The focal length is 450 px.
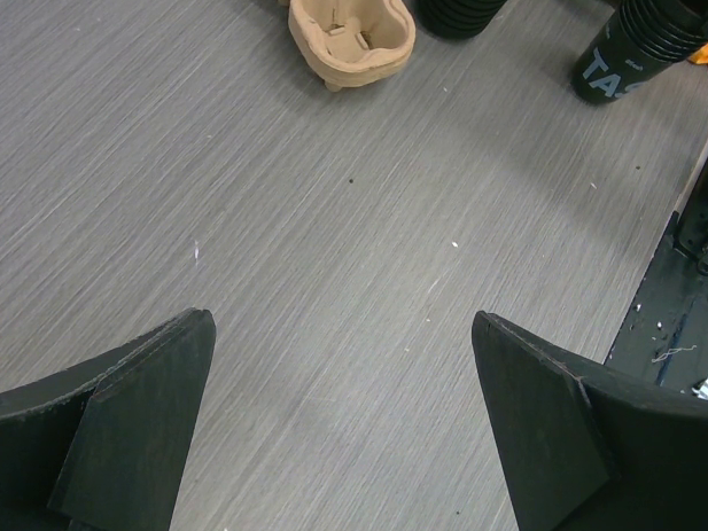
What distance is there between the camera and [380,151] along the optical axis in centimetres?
44.9

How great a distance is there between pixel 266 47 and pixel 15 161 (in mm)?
249

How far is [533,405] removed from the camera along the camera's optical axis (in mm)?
103

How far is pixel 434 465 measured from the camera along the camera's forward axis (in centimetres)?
38.7

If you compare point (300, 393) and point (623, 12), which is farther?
point (623, 12)

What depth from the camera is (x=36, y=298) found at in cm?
35.3

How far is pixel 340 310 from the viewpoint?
1.321 feet

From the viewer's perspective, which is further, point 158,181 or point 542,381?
point 158,181

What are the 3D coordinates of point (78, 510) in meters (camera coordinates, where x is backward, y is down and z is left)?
(-0.075, 0.042, 0.047)

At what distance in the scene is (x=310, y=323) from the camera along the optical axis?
0.394 meters

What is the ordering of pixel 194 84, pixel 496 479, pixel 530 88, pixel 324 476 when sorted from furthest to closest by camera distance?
pixel 530 88, pixel 194 84, pixel 496 479, pixel 324 476

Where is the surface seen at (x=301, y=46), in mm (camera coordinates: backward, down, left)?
(-404, -198, 48)

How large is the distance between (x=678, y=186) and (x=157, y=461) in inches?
24.03

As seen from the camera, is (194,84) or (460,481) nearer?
(460,481)

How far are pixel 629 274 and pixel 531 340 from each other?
0.439 m

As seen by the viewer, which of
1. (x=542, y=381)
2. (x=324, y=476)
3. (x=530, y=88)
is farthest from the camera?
(x=530, y=88)

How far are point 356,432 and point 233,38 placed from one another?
393 mm

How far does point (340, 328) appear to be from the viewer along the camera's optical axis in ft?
1.307

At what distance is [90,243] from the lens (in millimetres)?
371

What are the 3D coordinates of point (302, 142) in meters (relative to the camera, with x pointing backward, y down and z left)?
(-0.434, -0.118, 0.050)

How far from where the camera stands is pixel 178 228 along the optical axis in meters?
0.389

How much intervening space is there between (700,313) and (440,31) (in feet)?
1.357

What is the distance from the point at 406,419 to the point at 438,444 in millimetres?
36
